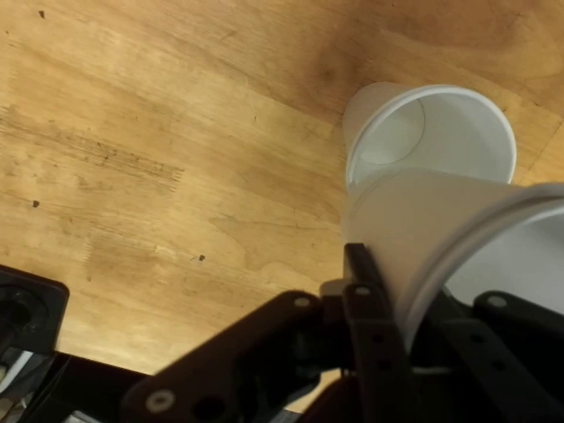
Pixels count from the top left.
(1) Camera distance of point (32, 40)? Measure in inches. Answer in JSON.
Solution: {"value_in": 11.9}
(2) When you look at this photo, can you tell me which of the two, point (78, 21) or point (221, 194), is positioned farther away from the camera that took it? Answer in JSON.
Solution: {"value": "point (221, 194)"}
(3) how about point (299, 304), is it farther than 2 inches from the camera
Answer in JSON.
Solution: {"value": true}
